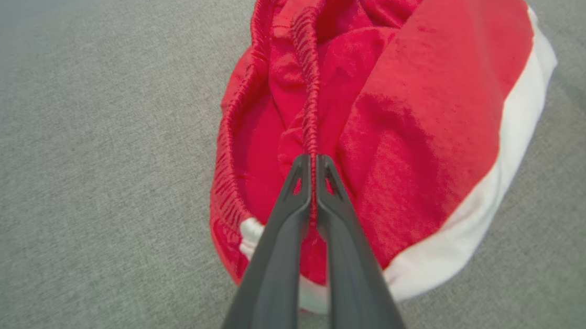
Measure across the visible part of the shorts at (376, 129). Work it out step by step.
Physical size ≈ 15.0 cm
Edges: (229, 81), (515, 175)
Size in the image = sqrt((515 - 229)^2 + (175 - 81)^2) = 301 px
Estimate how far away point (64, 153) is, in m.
0.150
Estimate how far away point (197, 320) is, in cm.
11.3
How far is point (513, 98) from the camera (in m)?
0.115
